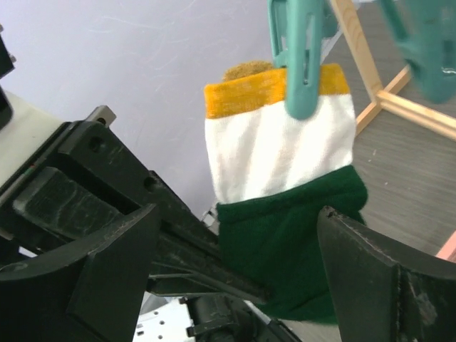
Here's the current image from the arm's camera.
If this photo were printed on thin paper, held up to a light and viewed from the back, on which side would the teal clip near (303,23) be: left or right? left
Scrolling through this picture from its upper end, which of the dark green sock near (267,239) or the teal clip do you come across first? the teal clip
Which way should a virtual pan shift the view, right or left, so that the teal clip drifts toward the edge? left
